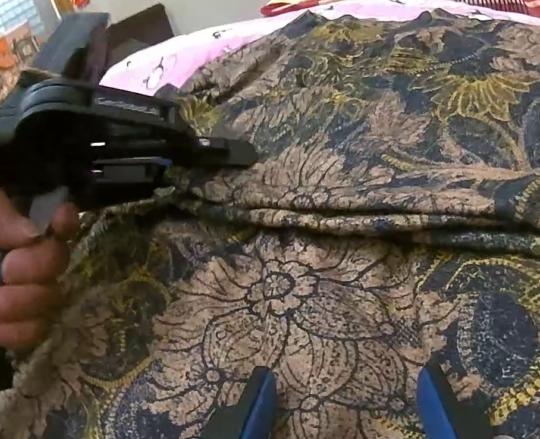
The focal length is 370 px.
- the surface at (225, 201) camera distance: 20.0 centimetres
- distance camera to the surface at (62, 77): 13.2 centimetres
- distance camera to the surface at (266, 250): 16.7 centimetres
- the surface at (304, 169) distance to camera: 20.1 centimetres
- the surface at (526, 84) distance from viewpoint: 18.0 centimetres
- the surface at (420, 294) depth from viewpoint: 12.1 centimetres
